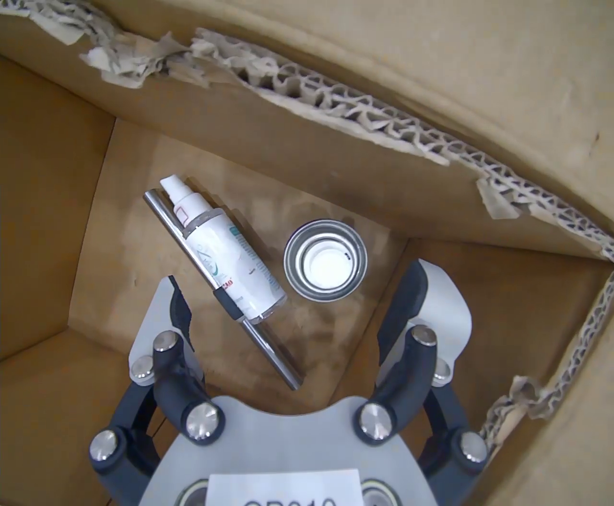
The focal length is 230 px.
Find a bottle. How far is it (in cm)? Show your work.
Position in the image: (209, 232)
Endpoints: (167, 177), (271, 313)
Size in the image = sqrt((271 - 167)^2 + (313 - 177)^2) = 171 px
Real size: about 14.3 cm
Distance from the camera = focal length * real size / size in the image = 230 * 14.3 / 171 = 19.2 cm
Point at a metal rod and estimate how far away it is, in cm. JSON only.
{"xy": [152, 197], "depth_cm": 19.6}
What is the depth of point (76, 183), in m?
0.187
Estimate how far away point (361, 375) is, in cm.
20.9
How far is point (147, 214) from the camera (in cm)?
21.9
